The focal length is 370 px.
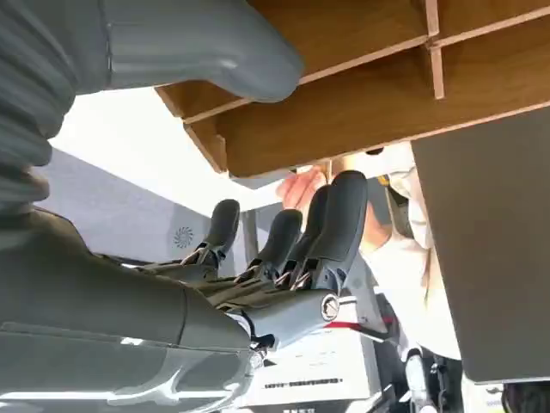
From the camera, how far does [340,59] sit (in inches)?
5.18

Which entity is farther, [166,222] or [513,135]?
[166,222]

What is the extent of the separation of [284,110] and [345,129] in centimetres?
3.2

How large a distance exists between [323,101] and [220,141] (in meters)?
0.051

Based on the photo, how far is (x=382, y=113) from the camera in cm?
14.9

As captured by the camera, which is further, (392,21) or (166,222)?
(166,222)

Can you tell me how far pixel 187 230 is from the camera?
1.543 m

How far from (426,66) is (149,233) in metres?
1.537

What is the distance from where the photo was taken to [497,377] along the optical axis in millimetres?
189

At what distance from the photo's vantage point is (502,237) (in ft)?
0.733

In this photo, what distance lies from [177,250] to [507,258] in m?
1.451

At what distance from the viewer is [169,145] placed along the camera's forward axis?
1.339ft

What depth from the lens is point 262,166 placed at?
0.542 feet

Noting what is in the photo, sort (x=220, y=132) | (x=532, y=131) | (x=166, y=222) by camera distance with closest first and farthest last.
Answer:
(x=220, y=132), (x=532, y=131), (x=166, y=222)

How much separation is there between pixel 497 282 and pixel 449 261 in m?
0.030

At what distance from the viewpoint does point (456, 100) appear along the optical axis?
0.139 m

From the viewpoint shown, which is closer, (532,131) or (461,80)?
(461,80)

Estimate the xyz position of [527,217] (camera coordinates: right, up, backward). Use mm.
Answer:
(160, -7, -223)

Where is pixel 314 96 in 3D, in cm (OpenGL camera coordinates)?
(1.8, 4.9, -16.6)

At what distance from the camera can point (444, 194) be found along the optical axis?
0.255 metres

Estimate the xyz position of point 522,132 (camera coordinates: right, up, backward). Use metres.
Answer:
(0.177, 0.053, -0.253)

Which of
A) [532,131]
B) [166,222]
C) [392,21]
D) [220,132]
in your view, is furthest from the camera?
[166,222]

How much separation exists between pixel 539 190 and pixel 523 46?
0.130 m
